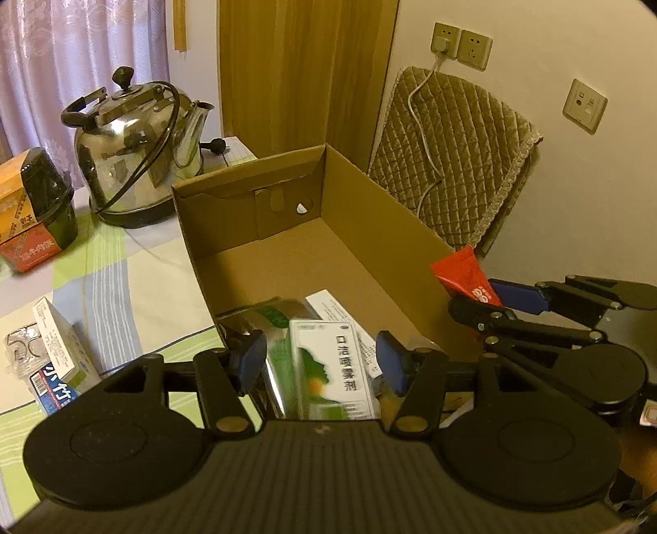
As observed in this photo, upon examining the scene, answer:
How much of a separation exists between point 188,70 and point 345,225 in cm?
77.2

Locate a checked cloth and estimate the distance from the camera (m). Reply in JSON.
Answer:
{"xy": [115, 284], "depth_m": 0.361}

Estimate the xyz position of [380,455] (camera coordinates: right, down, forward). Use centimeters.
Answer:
(1.1, 3.8, 5.1)

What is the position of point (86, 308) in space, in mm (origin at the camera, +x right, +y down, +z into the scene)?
(-326, 64, 326)

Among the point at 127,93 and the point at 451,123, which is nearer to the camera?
the point at 127,93

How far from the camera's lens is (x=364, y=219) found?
37.8 centimetres

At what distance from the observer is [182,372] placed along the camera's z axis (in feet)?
0.29

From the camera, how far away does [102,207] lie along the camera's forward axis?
1.284 ft

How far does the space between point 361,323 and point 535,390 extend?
0.985 feet

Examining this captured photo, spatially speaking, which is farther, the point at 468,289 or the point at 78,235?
the point at 78,235

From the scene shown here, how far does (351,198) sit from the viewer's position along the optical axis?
38.3 centimetres

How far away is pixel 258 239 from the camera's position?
43.3cm

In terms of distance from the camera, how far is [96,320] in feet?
1.04

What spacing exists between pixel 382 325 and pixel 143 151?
0.41 m

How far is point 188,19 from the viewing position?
601mm

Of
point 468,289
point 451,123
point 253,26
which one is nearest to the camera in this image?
point 468,289

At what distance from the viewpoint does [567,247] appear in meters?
0.54

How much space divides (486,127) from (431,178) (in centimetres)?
20.6
